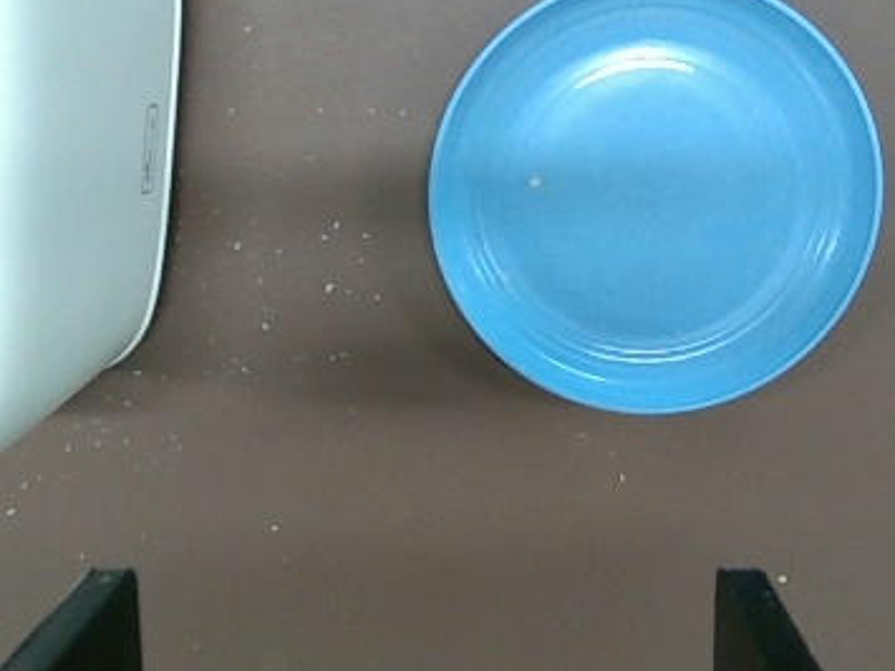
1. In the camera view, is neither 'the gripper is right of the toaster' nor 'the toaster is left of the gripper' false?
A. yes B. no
A
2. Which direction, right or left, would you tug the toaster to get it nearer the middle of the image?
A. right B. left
A
